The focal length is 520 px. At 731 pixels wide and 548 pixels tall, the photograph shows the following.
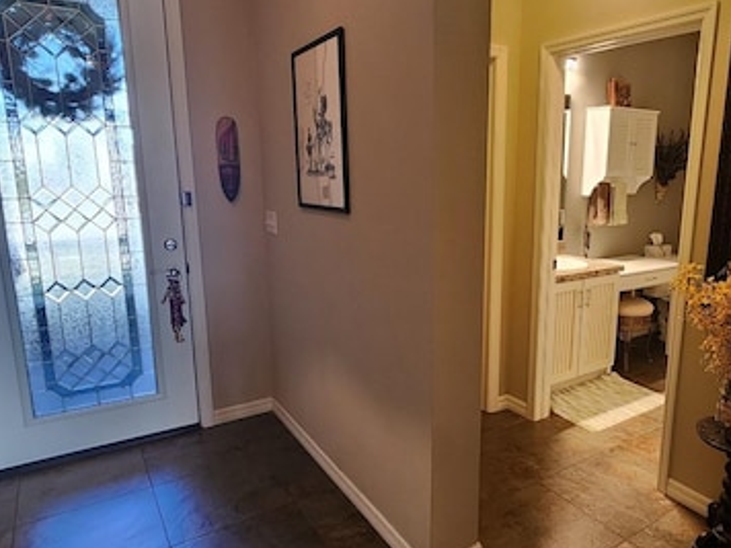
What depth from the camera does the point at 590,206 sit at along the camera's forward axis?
351 centimetres

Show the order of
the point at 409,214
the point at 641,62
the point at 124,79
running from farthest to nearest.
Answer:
the point at 641,62
the point at 124,79
the point at 409,214

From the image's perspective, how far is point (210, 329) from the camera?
2.98 m

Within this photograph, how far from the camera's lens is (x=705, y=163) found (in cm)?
182

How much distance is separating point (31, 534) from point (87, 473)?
0.43 m

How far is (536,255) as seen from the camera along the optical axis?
8.96ft

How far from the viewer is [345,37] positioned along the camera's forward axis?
6.10ft

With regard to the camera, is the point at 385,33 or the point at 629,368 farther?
the point at 629,368

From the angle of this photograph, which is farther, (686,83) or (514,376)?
(686,83)

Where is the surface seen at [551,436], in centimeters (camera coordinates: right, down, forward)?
(103, 88, 271)

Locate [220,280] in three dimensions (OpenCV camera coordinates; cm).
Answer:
(-73, 3, 296)

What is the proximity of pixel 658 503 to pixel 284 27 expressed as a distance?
2.64 meters

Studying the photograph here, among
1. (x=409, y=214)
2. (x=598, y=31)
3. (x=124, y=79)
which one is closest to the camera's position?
(x=409, y=214)

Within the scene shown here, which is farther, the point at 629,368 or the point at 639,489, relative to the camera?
the point at 629,368

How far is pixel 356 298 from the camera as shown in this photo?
202 centimetres

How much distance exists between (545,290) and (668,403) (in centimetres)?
88

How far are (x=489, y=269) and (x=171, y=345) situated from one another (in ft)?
5.69

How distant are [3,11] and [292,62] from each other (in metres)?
1.17

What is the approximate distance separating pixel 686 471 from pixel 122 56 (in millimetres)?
3107

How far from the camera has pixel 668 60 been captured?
361cm

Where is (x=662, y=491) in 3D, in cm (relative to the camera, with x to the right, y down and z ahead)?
(133, 97, 214)

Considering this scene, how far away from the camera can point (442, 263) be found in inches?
60.7

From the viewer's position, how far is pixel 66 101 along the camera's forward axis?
255cm
